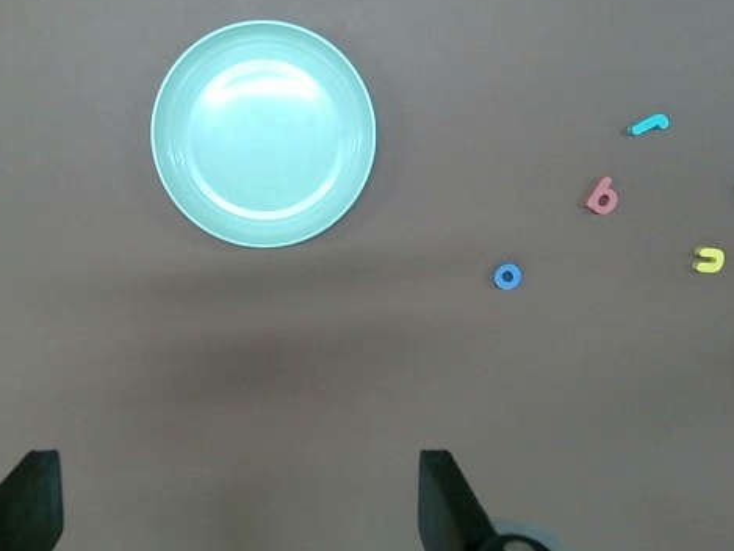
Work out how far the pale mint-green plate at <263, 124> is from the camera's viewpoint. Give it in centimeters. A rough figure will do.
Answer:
54 cm
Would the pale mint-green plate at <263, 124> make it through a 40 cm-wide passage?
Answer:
yes
